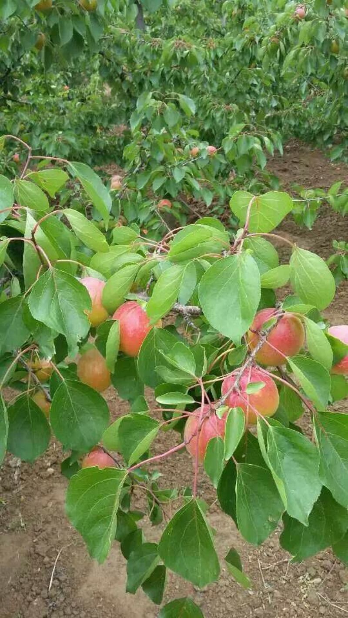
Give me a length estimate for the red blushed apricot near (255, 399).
0.047 meters

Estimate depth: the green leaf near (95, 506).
0.611 meters

